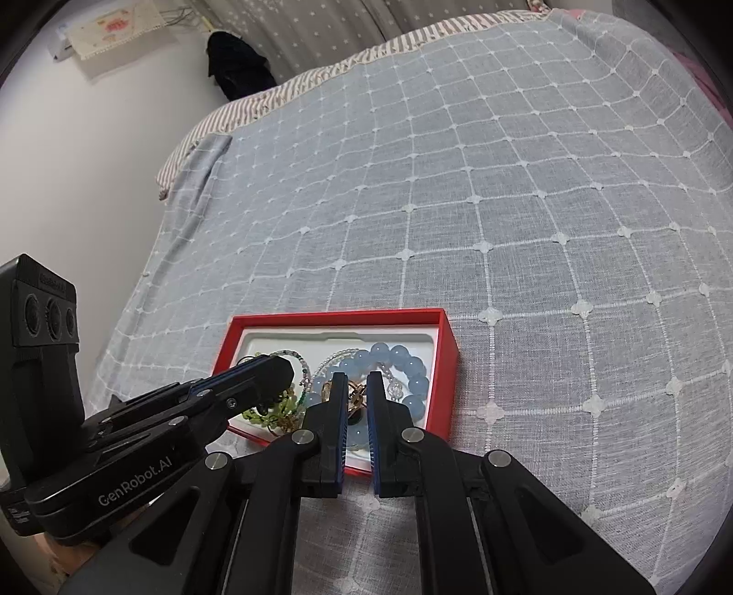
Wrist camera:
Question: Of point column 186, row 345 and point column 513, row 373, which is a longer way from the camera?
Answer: Point column 186, row 345

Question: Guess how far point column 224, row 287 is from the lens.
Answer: 0.40 m

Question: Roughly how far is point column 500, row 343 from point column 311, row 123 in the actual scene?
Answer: 0.68 m

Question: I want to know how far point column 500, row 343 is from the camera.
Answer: 0.18 m

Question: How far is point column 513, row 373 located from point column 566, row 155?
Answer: 0.29 m

